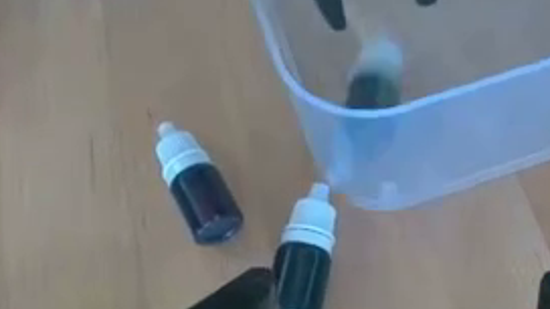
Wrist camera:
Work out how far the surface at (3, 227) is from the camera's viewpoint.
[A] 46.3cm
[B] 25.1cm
[B] 25.1cm
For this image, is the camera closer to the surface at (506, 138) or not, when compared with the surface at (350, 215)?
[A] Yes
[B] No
[A] Yes
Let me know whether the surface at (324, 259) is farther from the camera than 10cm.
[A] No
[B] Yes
[B] Yes
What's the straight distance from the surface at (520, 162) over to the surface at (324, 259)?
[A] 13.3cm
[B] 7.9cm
[B] 7.9cm
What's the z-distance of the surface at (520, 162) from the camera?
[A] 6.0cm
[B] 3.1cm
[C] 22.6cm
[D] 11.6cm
[C] 22.6cm
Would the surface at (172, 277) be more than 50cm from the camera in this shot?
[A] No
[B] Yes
[A] No
